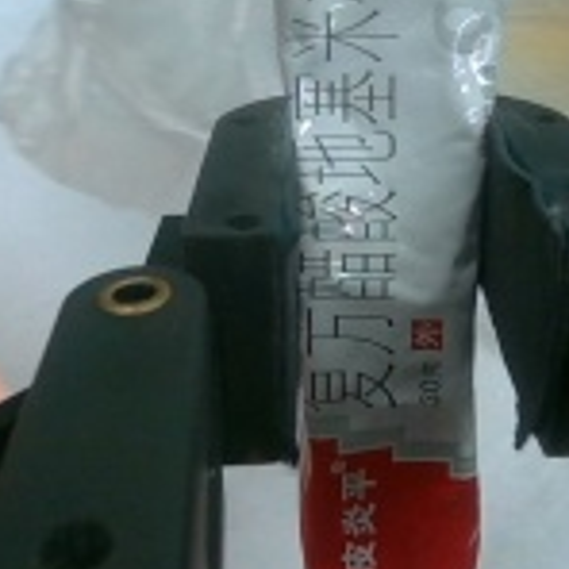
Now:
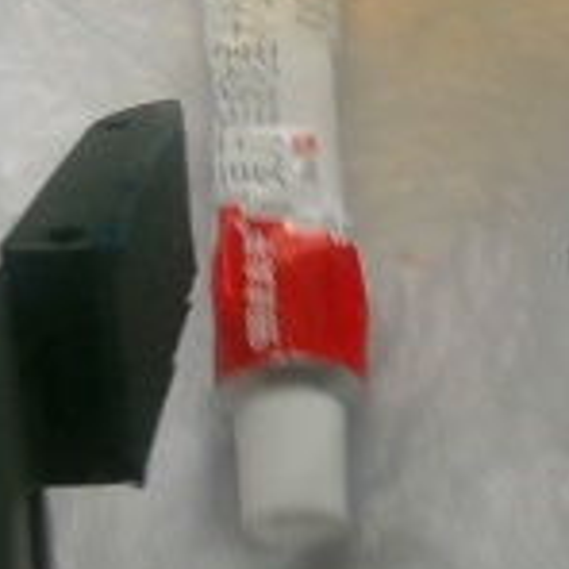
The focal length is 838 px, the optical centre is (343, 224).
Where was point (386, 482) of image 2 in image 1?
out of view
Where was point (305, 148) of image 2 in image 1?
hidden
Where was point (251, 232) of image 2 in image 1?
hidden
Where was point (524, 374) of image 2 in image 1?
out of view
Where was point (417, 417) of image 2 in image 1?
out of view
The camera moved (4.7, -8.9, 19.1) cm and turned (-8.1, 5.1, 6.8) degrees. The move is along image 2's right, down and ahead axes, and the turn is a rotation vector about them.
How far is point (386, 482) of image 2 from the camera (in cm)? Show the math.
Same point in image 1: out of view, so can't triangulate
Depth by eye: about 11.9 cm
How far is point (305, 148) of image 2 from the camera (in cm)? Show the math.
Same point in image 1: hidden, so can't triangulate
Depth by eye: about 13.6 cm
